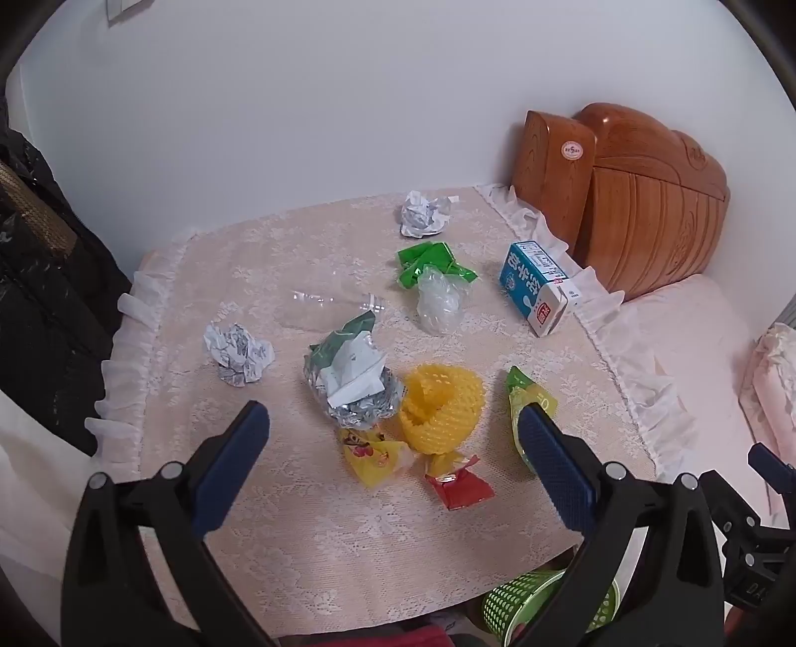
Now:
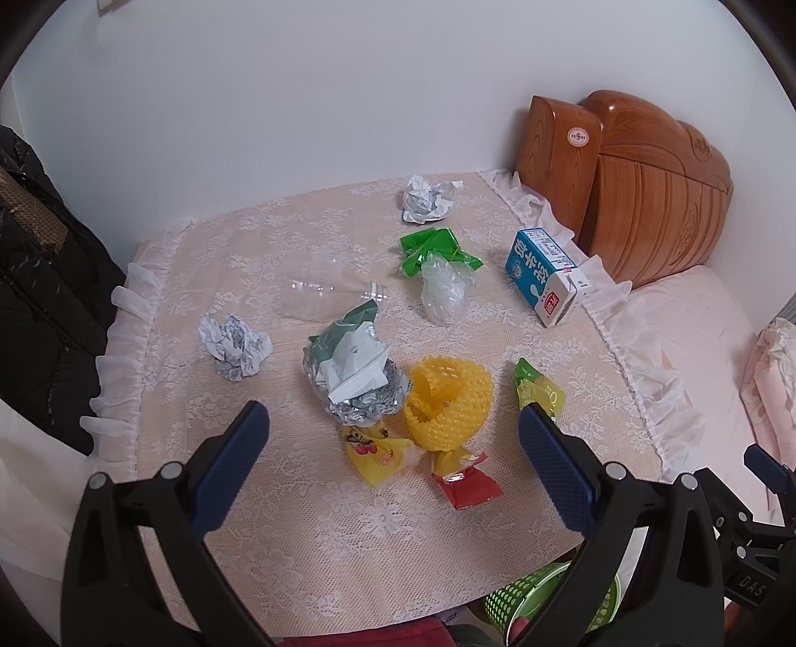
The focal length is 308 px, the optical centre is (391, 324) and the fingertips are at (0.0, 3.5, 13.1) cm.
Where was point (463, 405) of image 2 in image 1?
[454, 409]
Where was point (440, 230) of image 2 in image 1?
[436, 244]
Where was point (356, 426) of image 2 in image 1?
[354, 429]
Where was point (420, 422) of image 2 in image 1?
[414, 425]
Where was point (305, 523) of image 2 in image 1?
[304, 523]
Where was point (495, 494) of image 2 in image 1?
[487, 496]
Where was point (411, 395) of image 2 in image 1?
[406, 400]
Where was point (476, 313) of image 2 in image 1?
[471, 324]
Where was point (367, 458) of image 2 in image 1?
[364, 460]
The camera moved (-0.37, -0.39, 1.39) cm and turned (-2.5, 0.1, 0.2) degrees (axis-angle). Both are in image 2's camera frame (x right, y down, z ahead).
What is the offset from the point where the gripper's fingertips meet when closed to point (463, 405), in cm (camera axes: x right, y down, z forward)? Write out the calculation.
Same point in image 1: (454, 409)
Lens distortion: small
Corrected for the turn = (454, 409) rotated by (2.5, -0.1, -0.2) degrees = (453, 394)
Disparity in y = 394 − 405 = -11 px
Pixels from centre = 394 − 324 = 70 px
Depth = (focal length × move down − pixels from centre × move ahead) ÷ disparity = (308 × (-0.39) − 70 × 1.39) ÷ (-11) = (-120.12 − 97.3) ÷ (-11) = -217.42 ÷ (-11) = 19.8 cm
Right of the camera ≈ 4.8 cm
Down from the camera ≈ 5.4 cm
Offset = (right, down, depth) − fingertips = (4.8, 5.4, 19.8) − (0.0, 3.5, 13.1) = (4.8, 1.9, 6.7) cm
Is that point where the fingertips would close? no
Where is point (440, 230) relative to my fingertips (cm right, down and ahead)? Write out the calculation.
Same point in image 1: (436, 244)
Lens distortion: small
Corrected for the turn = (436, 244) rotated by (2.5, -0.1, -0.2) degrees = (436, 229)
Disparity in x = 436 − 440 = -4 px, too small to triangulate
Depth ≈ 34.3 cm
Right of the camera ≈ 5.6 cm
Down from the camera ≈ -10.9 cm
Offset = (right, down, depth) − fingertips = (5.6, -10.9, 34.3) − (0.0, 3.5, 13.1) = (5.6, -14.4, 21.2) cm
Is that point where the fingertips would close? no
